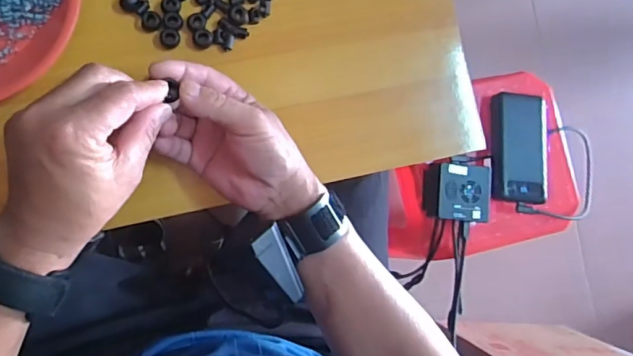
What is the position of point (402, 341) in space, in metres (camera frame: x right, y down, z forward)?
(0.063, 0.126, 0.407)

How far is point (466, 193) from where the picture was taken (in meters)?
0.681

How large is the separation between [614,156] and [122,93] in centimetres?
119.9

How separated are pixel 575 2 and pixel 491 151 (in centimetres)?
68.5

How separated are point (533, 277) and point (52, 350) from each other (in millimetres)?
900

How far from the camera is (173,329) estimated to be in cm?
54.8

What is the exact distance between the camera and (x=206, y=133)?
0.394 meters

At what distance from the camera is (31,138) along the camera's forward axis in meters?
0.265

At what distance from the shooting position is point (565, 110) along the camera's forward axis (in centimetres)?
126.5

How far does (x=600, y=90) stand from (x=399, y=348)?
1.035 metres

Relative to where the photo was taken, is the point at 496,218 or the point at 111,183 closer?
the point at 111,183

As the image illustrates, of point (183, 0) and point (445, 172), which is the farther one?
point (445, 172)

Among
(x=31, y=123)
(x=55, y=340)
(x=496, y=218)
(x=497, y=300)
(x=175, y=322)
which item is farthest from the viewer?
(x=497, y=300)

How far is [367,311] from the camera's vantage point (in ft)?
1.334

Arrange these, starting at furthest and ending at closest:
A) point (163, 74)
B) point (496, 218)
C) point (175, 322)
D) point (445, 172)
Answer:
point (496, 218)
point (445, 172)
point (175, 322)
point (163, 74)

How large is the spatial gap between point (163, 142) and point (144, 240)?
0.542m

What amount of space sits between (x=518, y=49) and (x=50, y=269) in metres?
1.048

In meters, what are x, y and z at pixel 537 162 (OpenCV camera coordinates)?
(0.295, -0.025, 0.716)

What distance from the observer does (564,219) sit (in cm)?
73.6

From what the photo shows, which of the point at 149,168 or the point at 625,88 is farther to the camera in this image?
the point at 625,88

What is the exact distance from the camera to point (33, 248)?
0.283 metres

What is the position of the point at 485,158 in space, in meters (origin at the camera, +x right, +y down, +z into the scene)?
(0.232, -0.030, 0.730)

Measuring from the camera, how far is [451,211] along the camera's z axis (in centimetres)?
67.8
